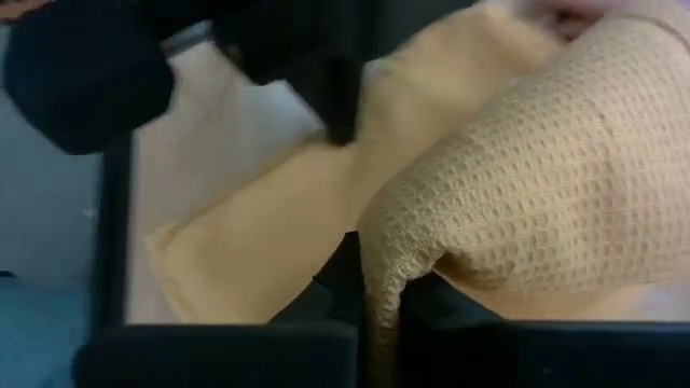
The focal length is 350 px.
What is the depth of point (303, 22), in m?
0.11
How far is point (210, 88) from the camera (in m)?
0.20
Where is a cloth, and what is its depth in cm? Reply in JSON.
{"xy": [238, 257], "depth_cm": 17.0}
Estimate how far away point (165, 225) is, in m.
0.18
